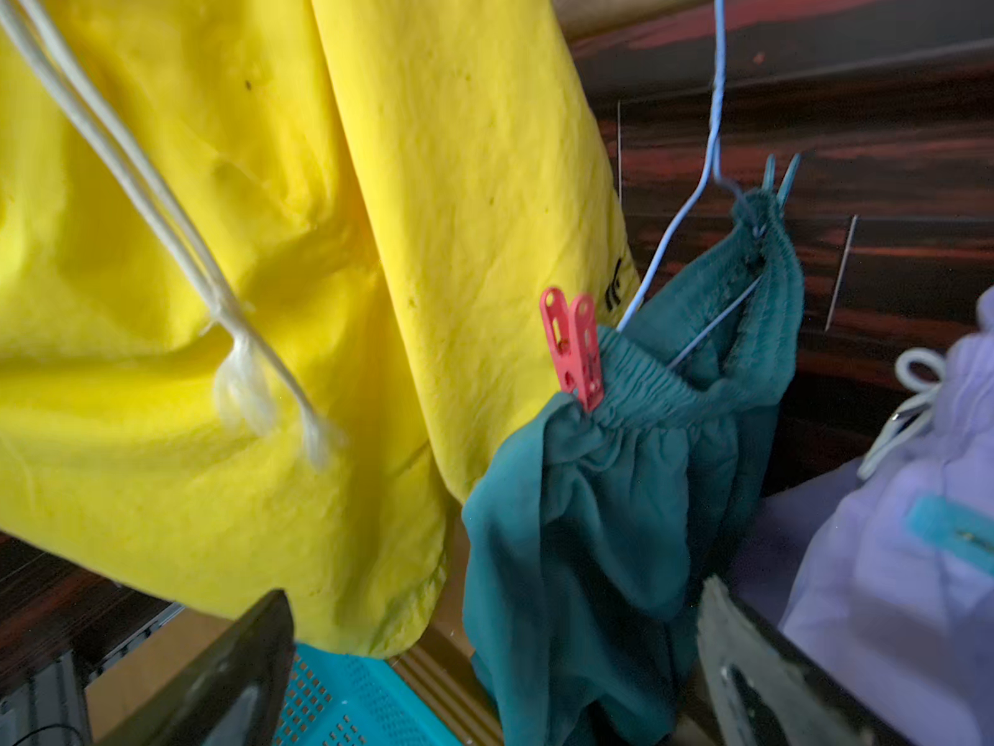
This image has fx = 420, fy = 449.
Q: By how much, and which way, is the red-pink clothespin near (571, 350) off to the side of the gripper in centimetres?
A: 3.6 cm right.
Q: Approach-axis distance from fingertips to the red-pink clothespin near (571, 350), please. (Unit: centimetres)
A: 10.3 cm.
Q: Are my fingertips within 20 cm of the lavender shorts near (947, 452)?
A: Yes.
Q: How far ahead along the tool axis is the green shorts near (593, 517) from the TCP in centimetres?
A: 10.1 cm.
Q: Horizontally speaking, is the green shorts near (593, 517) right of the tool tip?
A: Yes.
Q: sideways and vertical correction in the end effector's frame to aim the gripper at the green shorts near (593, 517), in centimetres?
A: 5.5 cm right, then 7.4 cm down.
